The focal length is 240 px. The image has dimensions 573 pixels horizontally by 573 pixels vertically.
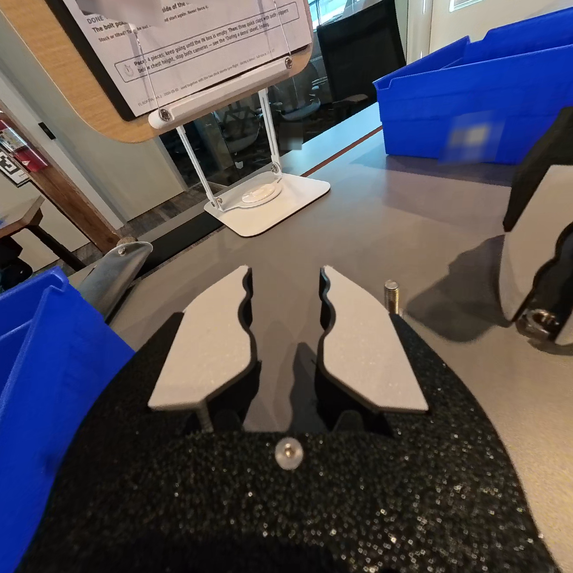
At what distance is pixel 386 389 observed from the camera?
0.217 ft

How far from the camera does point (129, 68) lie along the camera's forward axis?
0.261m

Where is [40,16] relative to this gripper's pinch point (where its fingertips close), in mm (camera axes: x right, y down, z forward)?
(-225, -237, 76)

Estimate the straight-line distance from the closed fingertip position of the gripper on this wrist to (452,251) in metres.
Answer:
0.165

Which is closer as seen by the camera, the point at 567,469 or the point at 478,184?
the point at 567,469

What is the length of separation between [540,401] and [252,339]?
15.6 cm

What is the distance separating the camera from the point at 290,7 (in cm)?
32.6

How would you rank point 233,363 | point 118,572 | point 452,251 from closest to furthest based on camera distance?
point 118,572
point 233,363
point 452,251

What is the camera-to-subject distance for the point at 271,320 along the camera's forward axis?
22.0cm

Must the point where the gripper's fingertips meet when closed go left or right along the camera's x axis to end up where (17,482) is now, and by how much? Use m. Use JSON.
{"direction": "left", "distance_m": 0.090}

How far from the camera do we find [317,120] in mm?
3129

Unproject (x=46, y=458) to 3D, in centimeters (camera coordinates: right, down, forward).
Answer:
(-9.5, 6.8, 9.5)

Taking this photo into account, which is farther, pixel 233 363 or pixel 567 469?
pixel 567 469

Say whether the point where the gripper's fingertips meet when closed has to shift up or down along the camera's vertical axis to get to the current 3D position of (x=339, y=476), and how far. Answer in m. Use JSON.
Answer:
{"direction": "down", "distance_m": 0.046}

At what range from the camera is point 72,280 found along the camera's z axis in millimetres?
419

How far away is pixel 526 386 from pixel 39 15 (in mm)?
475

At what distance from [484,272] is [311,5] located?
6112 millimetres

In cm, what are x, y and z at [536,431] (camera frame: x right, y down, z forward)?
(12.3, 7.1, 11.8)

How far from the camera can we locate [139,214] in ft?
10.915

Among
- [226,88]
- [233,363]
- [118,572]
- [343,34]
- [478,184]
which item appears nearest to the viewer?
[118,572]

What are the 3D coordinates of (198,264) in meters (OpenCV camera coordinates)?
(-0.122, -0.030, 0.332)

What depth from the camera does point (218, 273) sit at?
0.301 metres

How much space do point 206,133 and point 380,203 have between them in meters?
3.832

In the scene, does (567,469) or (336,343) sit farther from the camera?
(567,469)

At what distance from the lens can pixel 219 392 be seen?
0.213 feet

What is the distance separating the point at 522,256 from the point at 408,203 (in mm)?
167

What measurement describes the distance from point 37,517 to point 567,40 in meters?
0.645
